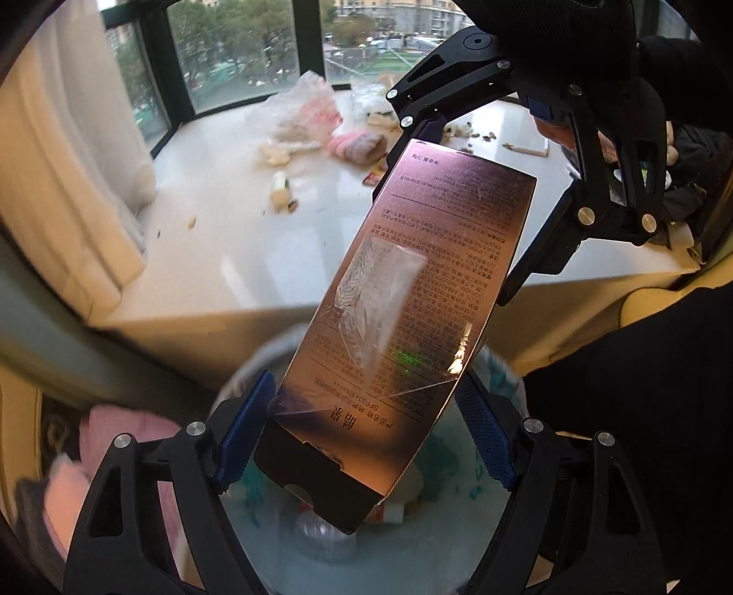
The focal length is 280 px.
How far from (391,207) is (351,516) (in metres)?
0.123

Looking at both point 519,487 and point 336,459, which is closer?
point 519,487

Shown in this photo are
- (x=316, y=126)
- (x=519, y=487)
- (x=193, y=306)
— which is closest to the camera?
(x=519, y=487)

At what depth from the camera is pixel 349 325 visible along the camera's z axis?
98mm

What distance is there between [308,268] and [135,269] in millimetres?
325

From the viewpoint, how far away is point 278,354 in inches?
7.89

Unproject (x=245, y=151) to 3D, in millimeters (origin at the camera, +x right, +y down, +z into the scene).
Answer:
(-277, -342, 549)

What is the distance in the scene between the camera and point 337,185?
46.1 centimetres

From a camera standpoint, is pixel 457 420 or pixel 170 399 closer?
pixel 457 420

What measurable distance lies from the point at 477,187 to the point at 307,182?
430mm

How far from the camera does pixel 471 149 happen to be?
21.09 inches

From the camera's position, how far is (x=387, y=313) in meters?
0.096

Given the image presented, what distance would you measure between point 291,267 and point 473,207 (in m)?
0.309

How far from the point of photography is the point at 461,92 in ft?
0.344

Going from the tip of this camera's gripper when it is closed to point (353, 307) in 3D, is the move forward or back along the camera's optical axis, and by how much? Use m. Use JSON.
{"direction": "back", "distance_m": 0.031}

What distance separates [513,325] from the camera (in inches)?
19.98

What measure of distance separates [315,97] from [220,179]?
0.850ft

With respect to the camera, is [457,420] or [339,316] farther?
[457,420]

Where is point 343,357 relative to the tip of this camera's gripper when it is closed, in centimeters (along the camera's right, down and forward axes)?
(-0.7, -1.4, -3.4)

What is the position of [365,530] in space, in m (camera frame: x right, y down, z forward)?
(0.002, 0.339, 0.306)

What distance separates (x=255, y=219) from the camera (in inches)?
16.63

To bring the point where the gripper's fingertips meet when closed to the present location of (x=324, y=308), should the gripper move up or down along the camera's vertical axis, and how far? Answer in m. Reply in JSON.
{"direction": "up", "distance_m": 0.031}

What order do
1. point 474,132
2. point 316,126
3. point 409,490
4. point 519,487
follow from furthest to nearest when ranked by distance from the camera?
point 474,132, point 316,126, point 409,490, point 519,487

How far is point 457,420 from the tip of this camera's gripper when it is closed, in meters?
0.157

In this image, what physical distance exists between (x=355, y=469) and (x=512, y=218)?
0.357 ft

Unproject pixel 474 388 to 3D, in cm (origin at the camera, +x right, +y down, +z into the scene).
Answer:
(4.1, 3.3, 9.5)

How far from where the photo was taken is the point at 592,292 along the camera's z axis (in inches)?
16.26
